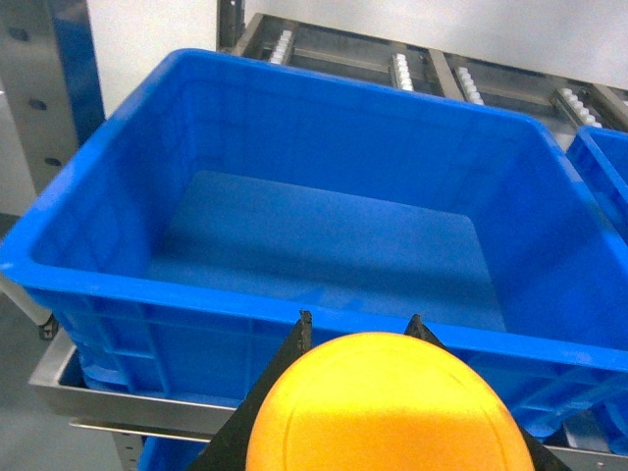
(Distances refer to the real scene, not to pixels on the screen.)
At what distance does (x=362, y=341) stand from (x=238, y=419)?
27 mm

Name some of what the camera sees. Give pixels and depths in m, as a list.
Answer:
- blue box [324, 156]: 0.494 m
- yellow button [389, 407]: 0.064 m

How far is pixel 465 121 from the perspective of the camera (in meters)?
0.449

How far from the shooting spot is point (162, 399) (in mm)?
311

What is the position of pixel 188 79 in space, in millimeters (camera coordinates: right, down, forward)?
(-143, -182, 425)

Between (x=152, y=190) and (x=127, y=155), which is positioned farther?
(x=152, y=190)

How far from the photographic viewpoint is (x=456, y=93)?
0.818 metres

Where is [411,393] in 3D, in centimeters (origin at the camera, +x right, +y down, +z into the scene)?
(1.5, 2.4, 6.6)

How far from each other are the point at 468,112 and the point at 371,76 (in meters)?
0.592

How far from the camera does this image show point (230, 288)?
0.414m

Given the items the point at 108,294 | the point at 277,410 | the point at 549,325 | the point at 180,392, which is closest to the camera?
the point at 277,410

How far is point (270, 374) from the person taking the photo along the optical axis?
7.8 centimetres

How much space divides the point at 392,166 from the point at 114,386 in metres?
0.379

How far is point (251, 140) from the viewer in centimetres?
48.4

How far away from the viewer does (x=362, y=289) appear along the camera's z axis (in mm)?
443

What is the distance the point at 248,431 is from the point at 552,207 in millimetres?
424

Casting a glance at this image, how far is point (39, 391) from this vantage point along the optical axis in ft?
1.034

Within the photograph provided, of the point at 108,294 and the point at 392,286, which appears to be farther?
the point at 392,286
